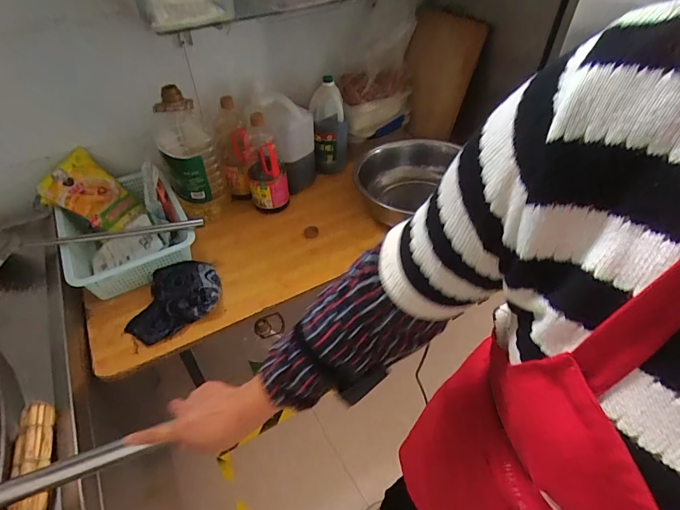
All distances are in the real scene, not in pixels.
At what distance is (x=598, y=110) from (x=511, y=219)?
0.219 feet

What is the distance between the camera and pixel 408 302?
325mm

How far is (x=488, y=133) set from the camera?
23.6cm

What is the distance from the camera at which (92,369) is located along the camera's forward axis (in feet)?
2.552

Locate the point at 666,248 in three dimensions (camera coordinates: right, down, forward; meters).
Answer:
(0.149, -0.003, 0.175)

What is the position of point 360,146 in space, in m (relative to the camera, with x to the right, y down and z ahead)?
(0.069, -0.359, 1.272)

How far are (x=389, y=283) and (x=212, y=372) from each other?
1.170 meters

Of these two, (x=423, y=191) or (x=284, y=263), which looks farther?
(x=423, y=191)

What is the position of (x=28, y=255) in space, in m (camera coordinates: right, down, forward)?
(-0.746, 0.001, 0.919)

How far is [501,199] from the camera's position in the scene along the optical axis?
0.224m

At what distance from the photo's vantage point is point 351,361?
401 millimetres

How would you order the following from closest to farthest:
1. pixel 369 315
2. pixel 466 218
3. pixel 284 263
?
1. pixel 466 218
2. pixel 369 315
3. pixel 284 263

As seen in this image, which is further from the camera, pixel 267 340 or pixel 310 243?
pixel 267 340

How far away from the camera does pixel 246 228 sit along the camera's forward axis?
1066mm

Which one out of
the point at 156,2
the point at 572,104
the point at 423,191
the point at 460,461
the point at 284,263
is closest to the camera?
the point at 572,104

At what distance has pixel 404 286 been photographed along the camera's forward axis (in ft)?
1.046

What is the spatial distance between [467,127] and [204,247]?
3.458 ft

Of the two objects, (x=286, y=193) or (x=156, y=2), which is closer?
(x=156, y=2)

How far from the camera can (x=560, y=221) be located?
20.4cm

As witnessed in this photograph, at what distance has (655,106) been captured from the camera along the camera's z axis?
6.70 inches

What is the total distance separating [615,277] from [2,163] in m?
1.312

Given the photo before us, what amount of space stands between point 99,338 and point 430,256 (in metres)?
0.812

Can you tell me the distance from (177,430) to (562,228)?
1.582ft
